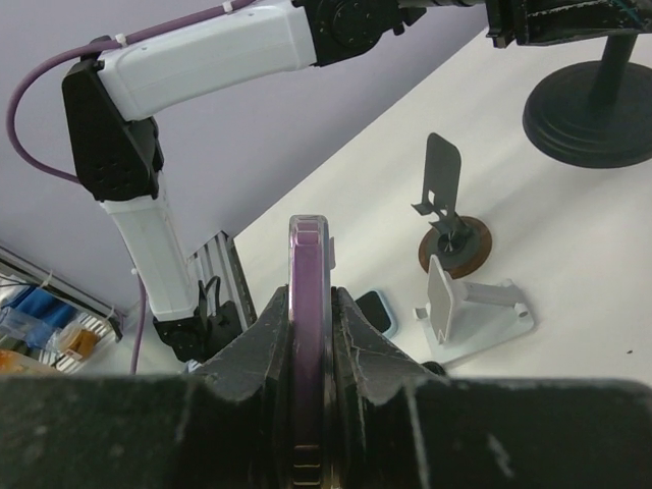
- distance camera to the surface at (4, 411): 3 centimetres
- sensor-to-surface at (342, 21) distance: 35 centimetres
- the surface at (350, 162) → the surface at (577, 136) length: 48 centimetres
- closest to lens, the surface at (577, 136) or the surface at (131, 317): the surface at (577, 136)
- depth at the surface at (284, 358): 9 centimetres
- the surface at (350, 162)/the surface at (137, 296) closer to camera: the surface at (350, 162)
